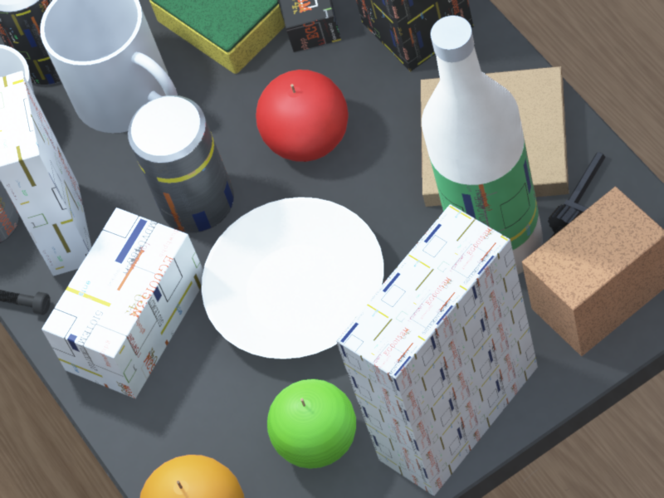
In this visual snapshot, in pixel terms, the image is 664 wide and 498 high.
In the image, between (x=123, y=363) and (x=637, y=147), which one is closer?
(x=123, y=363)

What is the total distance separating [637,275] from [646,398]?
37.50 inches

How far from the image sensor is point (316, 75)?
6.761 ft

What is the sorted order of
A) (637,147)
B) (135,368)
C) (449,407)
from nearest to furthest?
(449,407) < (135,368) < (637,147)

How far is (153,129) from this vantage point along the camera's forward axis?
1.991 meters

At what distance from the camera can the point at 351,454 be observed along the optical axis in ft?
6.377

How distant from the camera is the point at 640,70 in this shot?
308.9cm

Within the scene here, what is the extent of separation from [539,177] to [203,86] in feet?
1.082

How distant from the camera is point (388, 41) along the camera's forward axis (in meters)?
2.124

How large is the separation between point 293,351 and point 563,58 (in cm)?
123.4

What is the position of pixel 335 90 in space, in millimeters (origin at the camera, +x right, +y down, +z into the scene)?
(3, -136, 2060)

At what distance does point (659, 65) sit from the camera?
3.087 meters

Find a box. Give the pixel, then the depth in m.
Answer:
[124, 302], 1.967 m

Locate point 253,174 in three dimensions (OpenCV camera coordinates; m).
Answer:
(-0.068, -0.065, 2.099)

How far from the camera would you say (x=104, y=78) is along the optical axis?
2.075m

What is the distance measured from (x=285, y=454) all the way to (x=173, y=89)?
1.184ft

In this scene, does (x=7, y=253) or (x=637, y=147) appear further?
(x=637, y=147)

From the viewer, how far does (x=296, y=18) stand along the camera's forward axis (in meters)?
2.129
